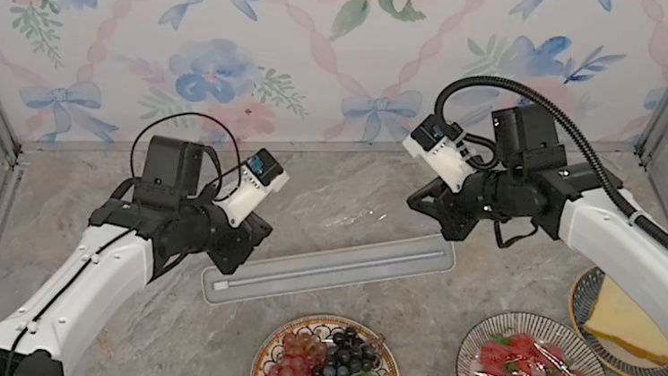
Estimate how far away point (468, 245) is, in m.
1.10
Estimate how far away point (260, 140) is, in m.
1.25
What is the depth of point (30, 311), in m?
0.52
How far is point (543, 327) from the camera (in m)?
0.97
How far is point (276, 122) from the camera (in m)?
1.23
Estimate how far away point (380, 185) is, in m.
1.19
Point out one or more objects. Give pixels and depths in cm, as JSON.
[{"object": "glass bowl with striped rim", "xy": [533, 360], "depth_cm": 95.4}]
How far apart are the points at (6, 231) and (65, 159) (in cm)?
16.7
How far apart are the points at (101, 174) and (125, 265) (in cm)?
64.5
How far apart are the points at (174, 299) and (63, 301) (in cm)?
50.4
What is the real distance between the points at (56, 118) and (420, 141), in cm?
72.5
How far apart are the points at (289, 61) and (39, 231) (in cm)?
50.9
